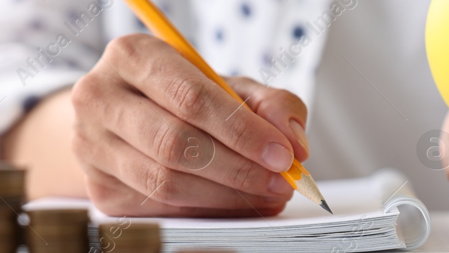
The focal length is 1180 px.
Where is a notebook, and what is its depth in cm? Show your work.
Pixel: (303, 221)
Edges: (27, 206), (428, 215)
Size in pixels = √((428 - 27)² + (215 - 206)²) = 401 px
Real size ≈ 15.6 cm
Depth = focal length × real size / size in pixels = 1180 × 15.6 / 401 = 45.9 cm
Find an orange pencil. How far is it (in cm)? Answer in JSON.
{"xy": [163, 30], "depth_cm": 51.4}
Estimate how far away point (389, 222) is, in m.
0.46
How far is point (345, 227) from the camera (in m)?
0.45
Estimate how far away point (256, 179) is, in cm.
47.6
